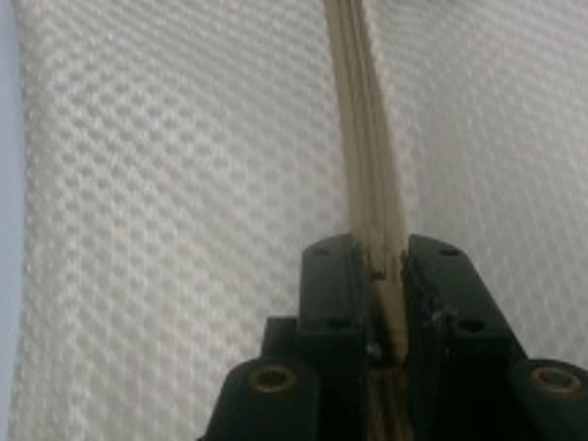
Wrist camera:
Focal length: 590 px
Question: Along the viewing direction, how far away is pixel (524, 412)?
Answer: 64 mm

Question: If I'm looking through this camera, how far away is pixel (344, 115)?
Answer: 127 mm

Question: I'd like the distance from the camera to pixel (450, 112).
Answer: 145 mm

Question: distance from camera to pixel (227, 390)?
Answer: 69 mm

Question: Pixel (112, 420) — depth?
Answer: 97 mm

